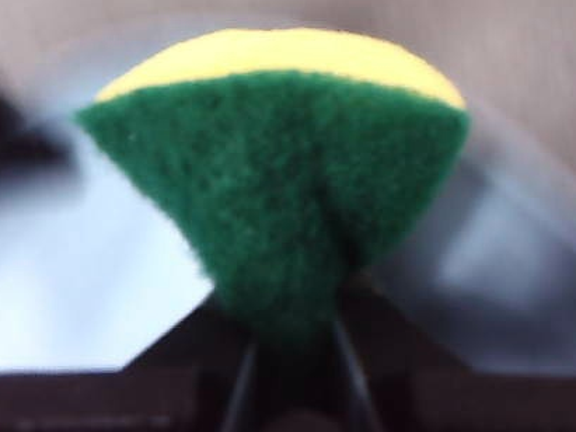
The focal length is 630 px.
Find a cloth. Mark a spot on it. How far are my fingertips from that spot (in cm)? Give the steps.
Where the fingertips would meet: at (292, 250), depth ≈ 13.4 cm
Cloth: at (282, 180), depth ≈ 8.7 cm
Forward = object depth − fingertip depth = 8.7 − 13.4 = -4.7 cm
Right of the fingertips ≈ -0.1 cm
Down from the fingertips ≈ -1.9 cm
Distance = √(forward² + right² + down²) = √((-4.7)² + (-0.1)² + (-1.9)²) = 5.1 cm
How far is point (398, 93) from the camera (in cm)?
9.0
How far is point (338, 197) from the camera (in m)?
0.092
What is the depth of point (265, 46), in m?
0.093
